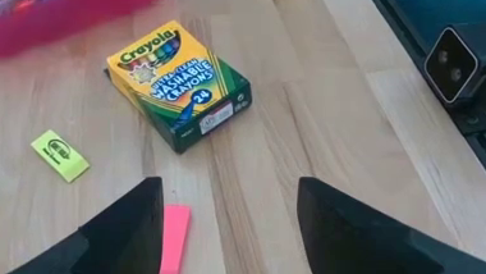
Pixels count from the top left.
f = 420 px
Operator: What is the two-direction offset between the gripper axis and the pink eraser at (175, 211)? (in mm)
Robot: 23 mm to the left and 91 mm down
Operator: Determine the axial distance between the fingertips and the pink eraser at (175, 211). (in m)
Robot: 0.141 m
